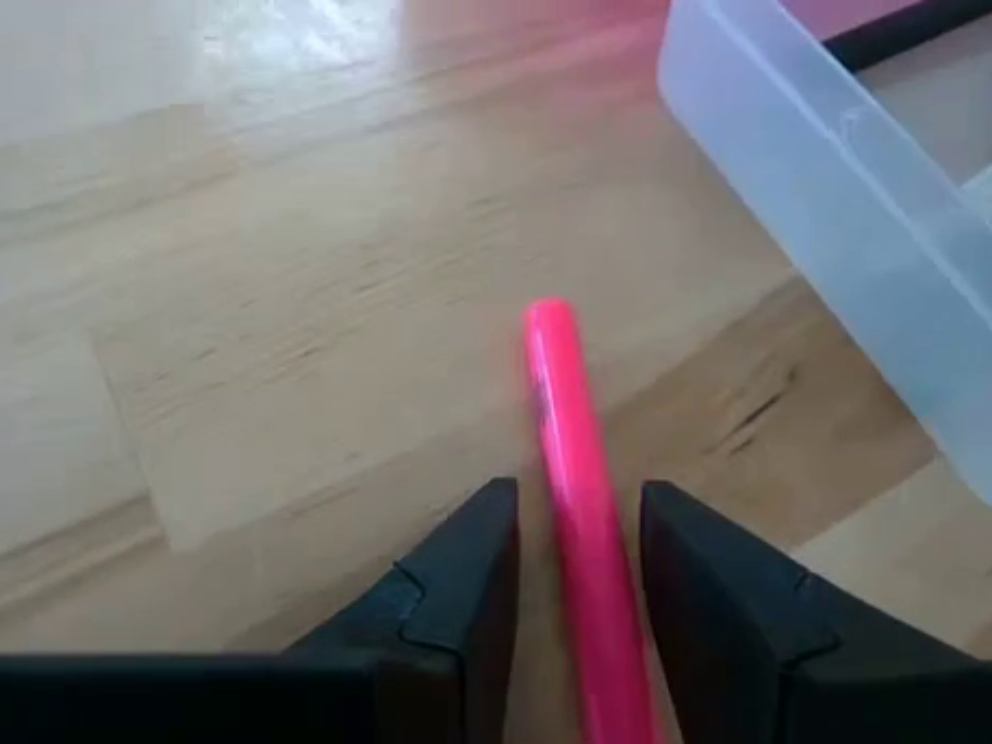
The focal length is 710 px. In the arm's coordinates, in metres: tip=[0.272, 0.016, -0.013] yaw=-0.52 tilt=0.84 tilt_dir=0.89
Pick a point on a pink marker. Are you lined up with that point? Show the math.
Pink marker: at (569, 454)
Where the gripper would land, going straight down: (586, 518)
Gap right in the picture ≈ -0.005 m
Gap up in the picture ≈ 0.006 m
Picture right, in the arm's axes = (cos(yaw), sin(yaw)) = (cos(-0.52), sin(-0.52)) = (0.868, -0.497)
Picture up, in the arm's axes = (-sin(yaw), cos(yaw)) = (0.497, 0.868)
Move = gap right × picture right + gap up × picture up = -0.005 × (0.868, -0.497) + 0.006 × (0.497, 0.868) = (-0.001, 0.008) m
New position = tip + move = (0.272, 0.016) + (-0.001, 0.008) = (0.271, 0.024) m
Distance to move = √((-0.001)² + 0.008²) = 0.008 m
Lined up (within 0.02 m)? 0.008 < 0.02, so yes
